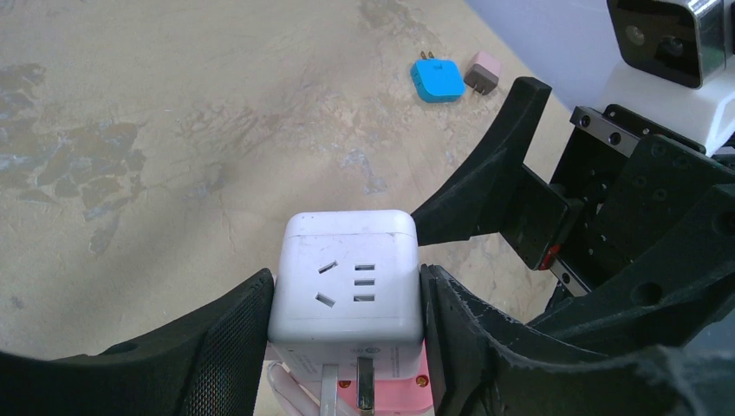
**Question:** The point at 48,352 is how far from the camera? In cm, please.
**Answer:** ~25.4 cm

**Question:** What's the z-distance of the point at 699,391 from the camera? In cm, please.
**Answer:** ~3.4 cm

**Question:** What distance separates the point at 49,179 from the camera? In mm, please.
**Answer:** ~285 mm

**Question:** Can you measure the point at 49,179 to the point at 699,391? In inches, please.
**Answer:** ~14.9 in

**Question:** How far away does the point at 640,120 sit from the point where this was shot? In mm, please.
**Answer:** ~169 mm

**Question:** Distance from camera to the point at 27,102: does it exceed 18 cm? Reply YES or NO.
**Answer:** YES

